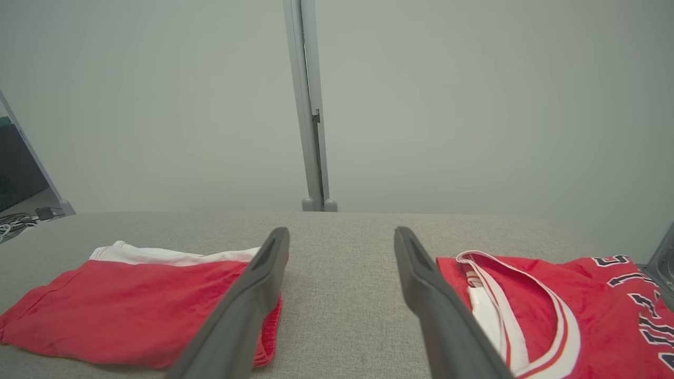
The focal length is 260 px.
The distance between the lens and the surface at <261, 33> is 0.63 m.
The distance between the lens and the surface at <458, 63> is 0.58 m.
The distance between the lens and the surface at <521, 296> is 0.25 m.
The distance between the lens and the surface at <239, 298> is 0.07 m.
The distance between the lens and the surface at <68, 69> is 0.73 m.
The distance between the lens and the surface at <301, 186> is 0.82 m.
